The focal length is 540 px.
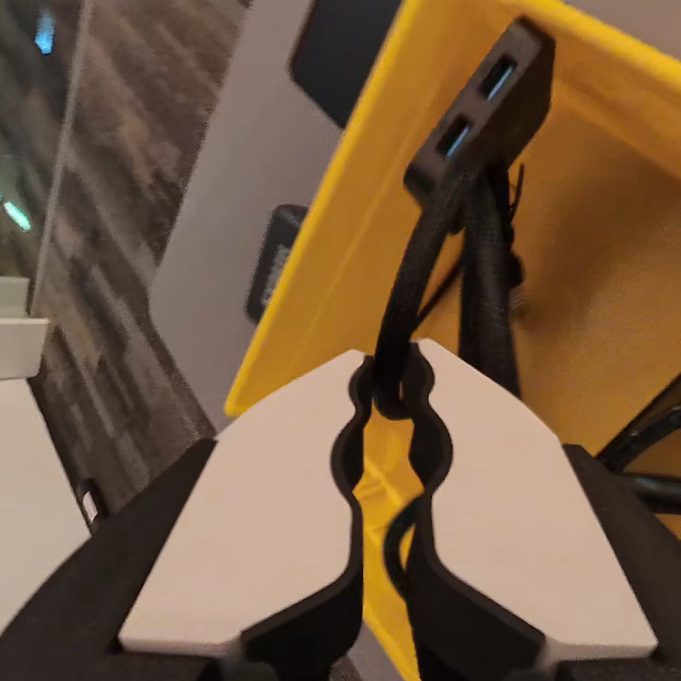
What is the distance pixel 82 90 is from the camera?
98.79 inches

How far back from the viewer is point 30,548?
2490 millimetres

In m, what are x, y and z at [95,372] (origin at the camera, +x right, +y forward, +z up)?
(-1.103, 2.616, -0.168)

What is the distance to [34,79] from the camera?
9.587 ft

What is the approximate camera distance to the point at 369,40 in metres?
0.337

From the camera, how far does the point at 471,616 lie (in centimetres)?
6.3

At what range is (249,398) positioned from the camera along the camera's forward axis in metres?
0.274

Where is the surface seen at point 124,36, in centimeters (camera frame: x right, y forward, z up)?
(-76.8, 219.7, 110.1)

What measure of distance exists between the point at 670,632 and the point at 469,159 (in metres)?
0.120

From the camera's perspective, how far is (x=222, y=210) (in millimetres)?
458

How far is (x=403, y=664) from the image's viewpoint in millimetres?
198

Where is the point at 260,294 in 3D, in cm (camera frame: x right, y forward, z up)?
(-4.4, 32.6, 2.5)

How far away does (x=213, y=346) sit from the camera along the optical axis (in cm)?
47.8
